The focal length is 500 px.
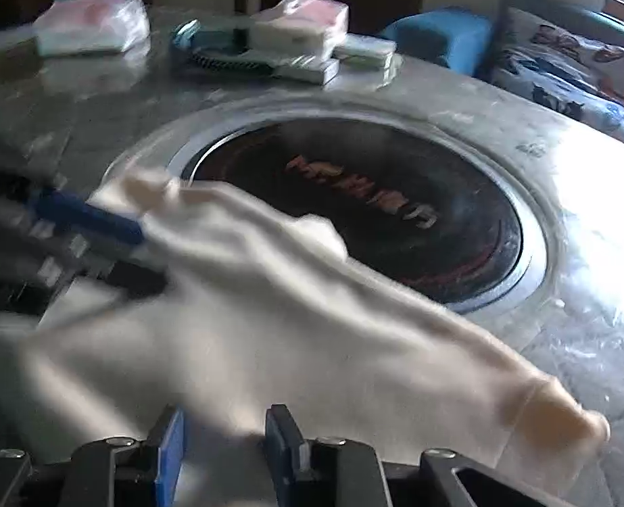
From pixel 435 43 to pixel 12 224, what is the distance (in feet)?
4.623

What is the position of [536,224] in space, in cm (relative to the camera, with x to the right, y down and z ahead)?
(16.6, -2.4, 34.3)

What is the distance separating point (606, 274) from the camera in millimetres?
302

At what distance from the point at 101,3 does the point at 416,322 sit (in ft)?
1.867

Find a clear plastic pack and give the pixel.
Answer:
(91, 22)

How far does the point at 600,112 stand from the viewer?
1450mm

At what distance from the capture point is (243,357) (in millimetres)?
188

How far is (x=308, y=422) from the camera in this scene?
0.557ft

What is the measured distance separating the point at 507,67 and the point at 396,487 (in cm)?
181.4

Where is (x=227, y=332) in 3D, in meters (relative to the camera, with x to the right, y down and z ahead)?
(-0.033, 0.031, 0.196)

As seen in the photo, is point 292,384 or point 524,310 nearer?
point 292,384

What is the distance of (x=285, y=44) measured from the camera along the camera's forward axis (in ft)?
1.707

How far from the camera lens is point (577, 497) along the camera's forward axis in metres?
0.174

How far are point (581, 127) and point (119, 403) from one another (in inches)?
22.59

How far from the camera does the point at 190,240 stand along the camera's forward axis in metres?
0.236

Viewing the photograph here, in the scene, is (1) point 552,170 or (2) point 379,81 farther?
(2) point 379,81

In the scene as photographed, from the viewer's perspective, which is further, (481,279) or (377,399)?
(481,279)

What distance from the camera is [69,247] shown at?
0.170 m
